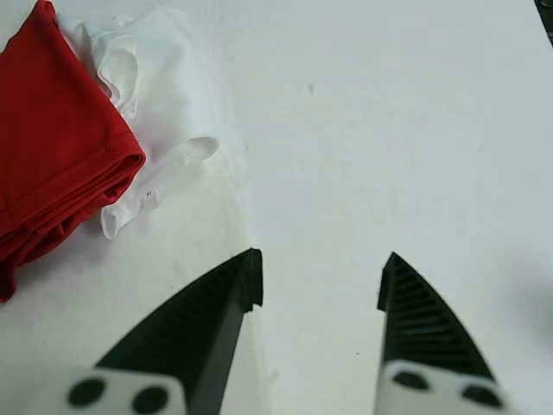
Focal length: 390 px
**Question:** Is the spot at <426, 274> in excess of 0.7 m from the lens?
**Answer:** No

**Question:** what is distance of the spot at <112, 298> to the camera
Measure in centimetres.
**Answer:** Close to 26.9 cm.

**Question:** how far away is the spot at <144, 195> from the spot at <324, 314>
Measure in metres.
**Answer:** Around 0.160 m, point to point.

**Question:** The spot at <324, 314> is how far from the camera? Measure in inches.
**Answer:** Approximately 11.7 in.

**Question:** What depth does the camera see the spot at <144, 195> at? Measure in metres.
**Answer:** Roughly 0.280 m from the viewpoint.

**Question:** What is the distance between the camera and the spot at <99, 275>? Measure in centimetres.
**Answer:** It's about 27.1 cm away.

